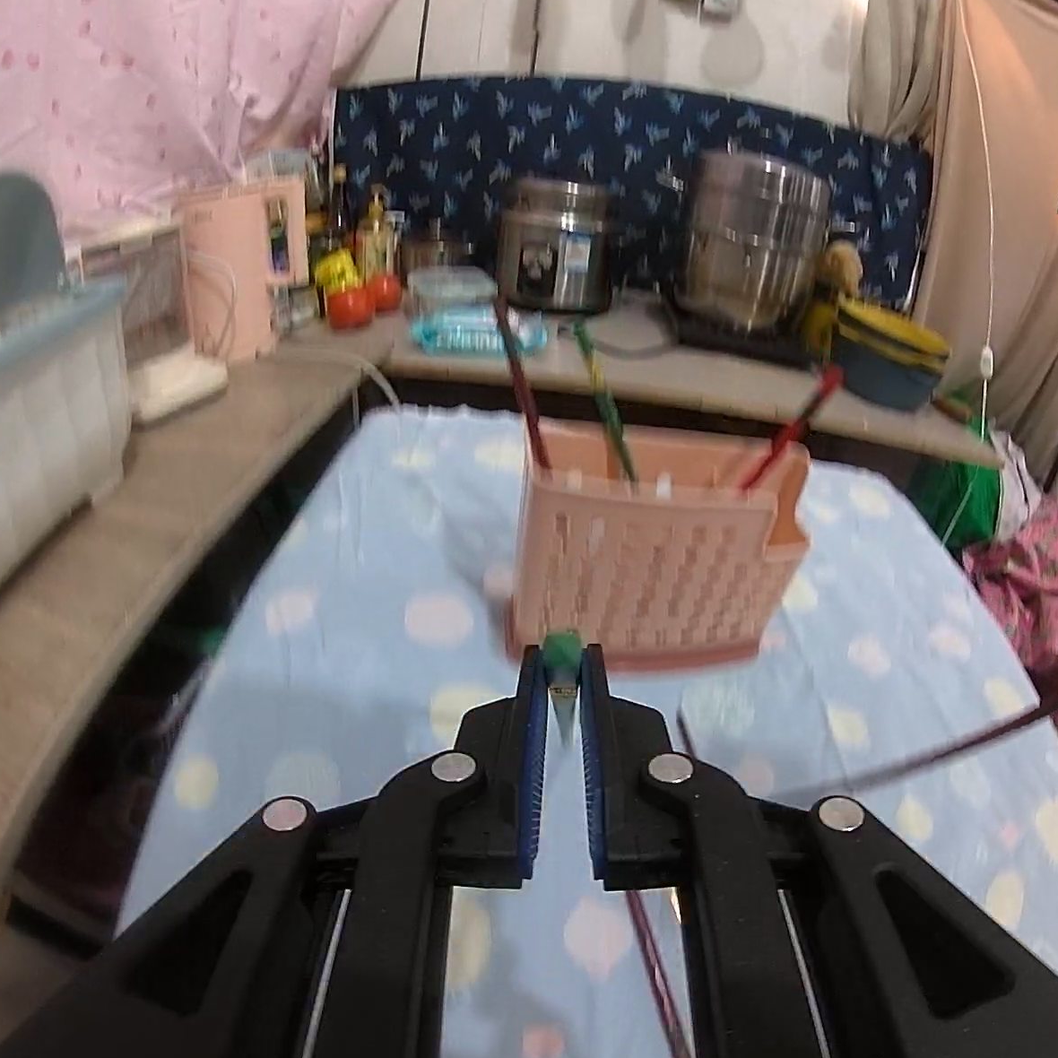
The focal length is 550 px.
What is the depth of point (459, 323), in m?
0.78
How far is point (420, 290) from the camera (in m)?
0.87
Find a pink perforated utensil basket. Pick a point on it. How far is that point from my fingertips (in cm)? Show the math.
Where the fingertips would meet: at (561, 660), depth ~ 13.1 cm
Pink perforated utensil basket: at (673, 568), depth ~ 31.2 cm
Ahead = object depth - fingertip depth = 31.2 - 13.1 = 18.1 cm
Right of the fingertips ~ 6.4 cm
Down from the fingertips ~ -0.5 cm
Distance = sqrt(ahead**2 + right**2 + down**2) = sqrt(18.1**2 + 6.4**2 + (-0.5)**2) = 19.2 cm
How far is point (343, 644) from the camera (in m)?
0.34
